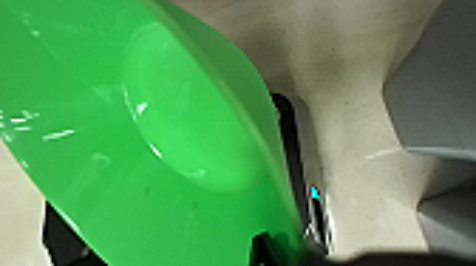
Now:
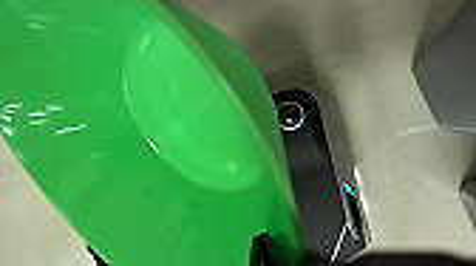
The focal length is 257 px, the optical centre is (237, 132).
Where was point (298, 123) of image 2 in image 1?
hidden
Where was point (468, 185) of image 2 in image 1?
[426, 204]
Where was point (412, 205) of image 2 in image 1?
[373, 220]
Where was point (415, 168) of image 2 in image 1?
[378, 185]
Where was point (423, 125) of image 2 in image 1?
[388, 147]
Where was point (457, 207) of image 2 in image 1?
[413, 225]
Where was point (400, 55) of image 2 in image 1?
[372, 78]
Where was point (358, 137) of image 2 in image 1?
[329, 151]
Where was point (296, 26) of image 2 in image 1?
[280, 42]
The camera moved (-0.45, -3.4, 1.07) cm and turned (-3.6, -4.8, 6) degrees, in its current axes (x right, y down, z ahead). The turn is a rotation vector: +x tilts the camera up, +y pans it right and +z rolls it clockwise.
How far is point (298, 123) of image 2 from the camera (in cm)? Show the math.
Match in image 1: hidden, so can't triangulate
Depth by eye ~ 46.2 cm
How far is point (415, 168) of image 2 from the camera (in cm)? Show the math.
Match in image 1: (378, 185)
Lens distortion: small
Corrected for the turn = (378, 185) rotated by (3.6, 4.8, -6) degrees = (410, 154)
Parallax in y = 154 - 168 = -14 px
Pixels from centre = 154 - 132 = 22 px
Depth = (focal length * move down - pixels from centre * move ahead) / parallax = (257 * (-3.4) - 22 * 1.07) / (-14) = (-873.8 - 23.54) / (-14) = -897.34 / (-14) = 64.1 cm
